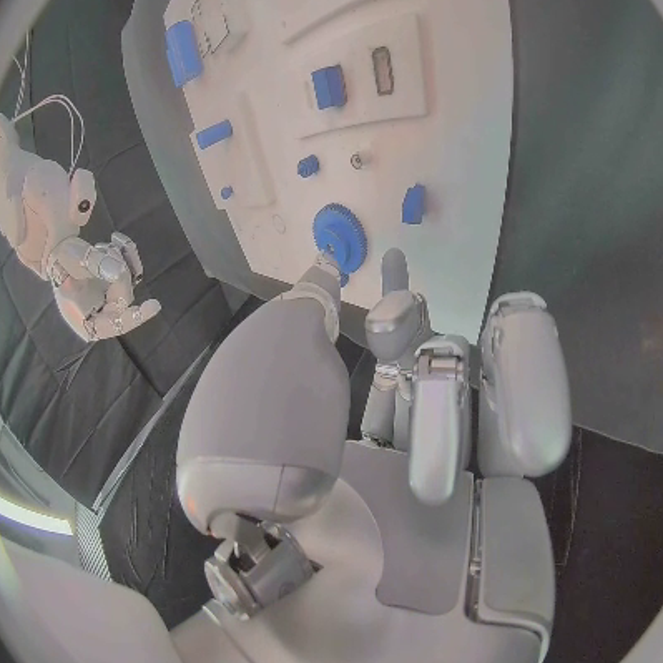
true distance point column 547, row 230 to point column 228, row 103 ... 0.311 meters
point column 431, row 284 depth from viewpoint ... 0.183 meters
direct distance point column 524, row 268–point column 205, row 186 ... 0.479 meters
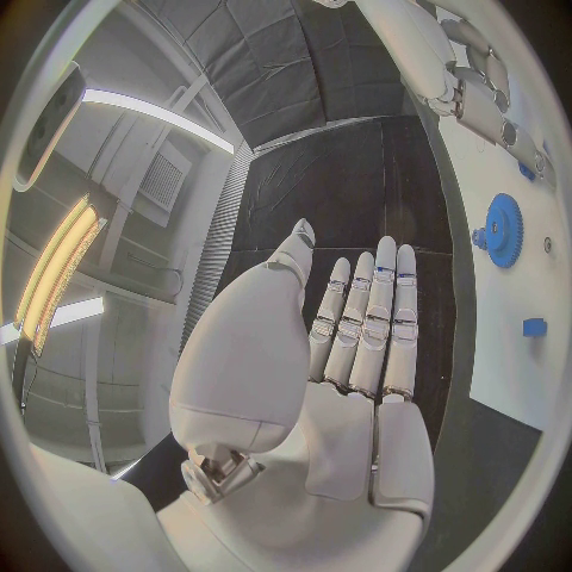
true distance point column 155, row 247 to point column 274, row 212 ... 1.570 meters
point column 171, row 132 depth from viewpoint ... 1.333 meters
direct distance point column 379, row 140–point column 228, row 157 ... 1.769 meters
